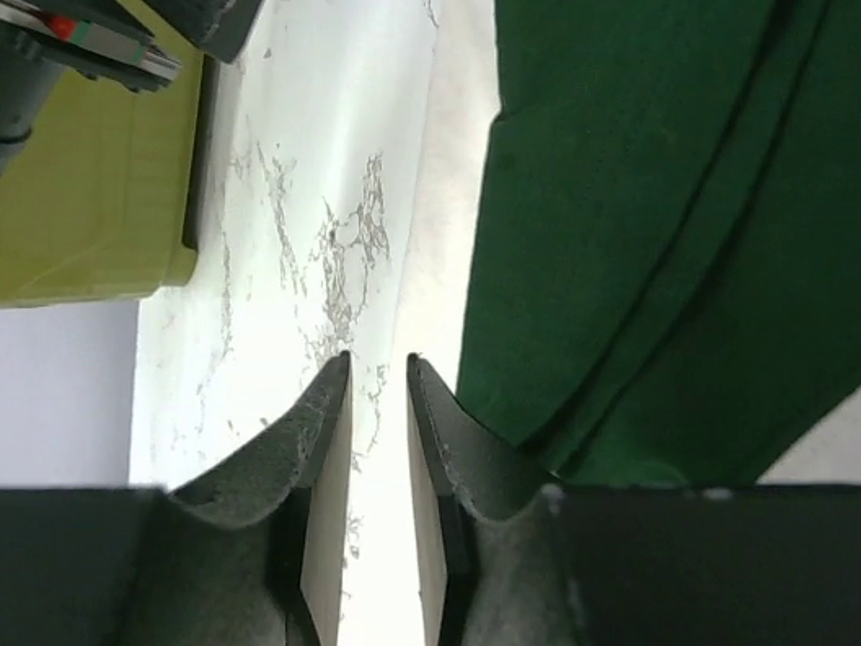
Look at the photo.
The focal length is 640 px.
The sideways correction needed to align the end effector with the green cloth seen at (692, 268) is 0.074 m to the right.
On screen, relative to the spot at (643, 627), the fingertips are higher.
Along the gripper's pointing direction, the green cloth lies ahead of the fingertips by 0.018 m.
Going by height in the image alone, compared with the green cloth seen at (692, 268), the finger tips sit lower.
